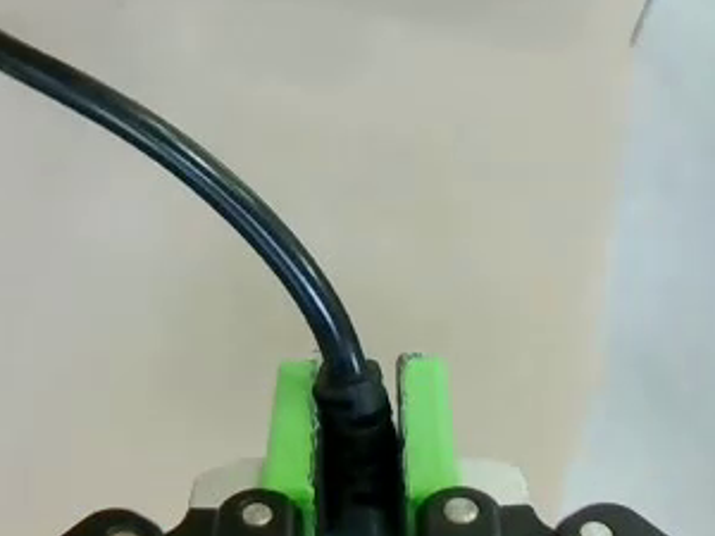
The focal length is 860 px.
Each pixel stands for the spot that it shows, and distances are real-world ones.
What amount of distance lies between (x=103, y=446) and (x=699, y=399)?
4.362ft

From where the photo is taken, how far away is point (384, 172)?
37.8 cm

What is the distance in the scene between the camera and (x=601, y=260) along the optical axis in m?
0.403

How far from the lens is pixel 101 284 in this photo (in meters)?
0.356

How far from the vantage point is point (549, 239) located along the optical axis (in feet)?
1.300

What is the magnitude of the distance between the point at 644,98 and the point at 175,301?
1221mm

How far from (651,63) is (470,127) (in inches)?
45.23

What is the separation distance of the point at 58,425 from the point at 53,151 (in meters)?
0.118

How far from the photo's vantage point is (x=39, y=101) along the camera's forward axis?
34.4 cm

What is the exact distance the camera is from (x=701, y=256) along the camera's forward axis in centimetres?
144.6

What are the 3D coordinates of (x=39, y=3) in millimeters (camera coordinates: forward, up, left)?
(340, 111, 136)

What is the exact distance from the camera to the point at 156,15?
35.1 cm

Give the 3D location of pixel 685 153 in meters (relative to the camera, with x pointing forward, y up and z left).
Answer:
(1.425, 0.190, -0.572)

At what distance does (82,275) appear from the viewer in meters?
0.354

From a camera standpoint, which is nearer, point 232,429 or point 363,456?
point 363,456

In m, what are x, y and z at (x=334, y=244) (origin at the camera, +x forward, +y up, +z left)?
(0.376, 0.010, 0.010)

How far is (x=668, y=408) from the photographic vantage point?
145.4cm

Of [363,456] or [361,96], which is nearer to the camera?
[363,456]

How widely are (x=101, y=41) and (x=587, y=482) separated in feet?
4.218

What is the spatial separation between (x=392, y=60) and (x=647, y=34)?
46.06 inches
